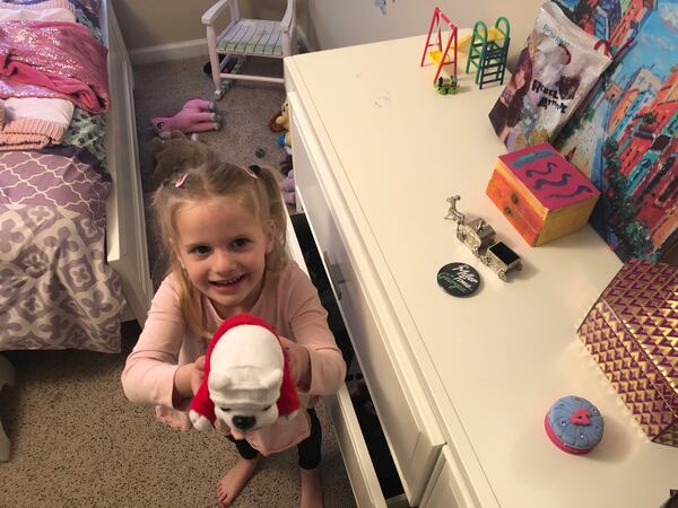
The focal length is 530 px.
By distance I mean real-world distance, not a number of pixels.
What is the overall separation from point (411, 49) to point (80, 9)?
1.26m

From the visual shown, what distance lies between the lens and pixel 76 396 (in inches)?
54.7

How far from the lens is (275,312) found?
0.89 meters

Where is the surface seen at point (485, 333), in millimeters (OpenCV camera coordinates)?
(179, 97, 644)

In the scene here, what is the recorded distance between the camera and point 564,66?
0.78 m

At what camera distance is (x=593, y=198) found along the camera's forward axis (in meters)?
0.72

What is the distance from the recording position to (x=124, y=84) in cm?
212

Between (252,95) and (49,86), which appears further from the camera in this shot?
(252,95)

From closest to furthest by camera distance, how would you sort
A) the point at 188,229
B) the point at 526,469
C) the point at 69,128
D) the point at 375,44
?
the point at 526,469 → the point at 188,229 → the point at 375,44 → the point at 69,128

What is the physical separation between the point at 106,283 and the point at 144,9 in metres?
1.69

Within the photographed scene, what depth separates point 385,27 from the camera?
64.1 inches

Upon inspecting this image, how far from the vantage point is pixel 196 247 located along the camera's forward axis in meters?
0.79

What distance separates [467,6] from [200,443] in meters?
1.20

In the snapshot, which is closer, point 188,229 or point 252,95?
point 188,229

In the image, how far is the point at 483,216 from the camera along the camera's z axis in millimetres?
775

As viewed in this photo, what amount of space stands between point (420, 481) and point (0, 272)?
3.26 ft

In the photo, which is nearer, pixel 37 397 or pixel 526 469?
pixel 526 469

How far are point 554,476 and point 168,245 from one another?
0.64m

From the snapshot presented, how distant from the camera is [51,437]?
1319 millimetres

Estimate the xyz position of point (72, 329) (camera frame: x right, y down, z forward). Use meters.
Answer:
(-0.65, 0.18, 1.28)

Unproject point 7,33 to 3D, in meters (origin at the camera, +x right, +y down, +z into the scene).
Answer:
(-0.95, -0.63, 1.50)

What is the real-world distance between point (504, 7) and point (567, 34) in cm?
30

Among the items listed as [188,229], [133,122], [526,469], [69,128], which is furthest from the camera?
[133,122]
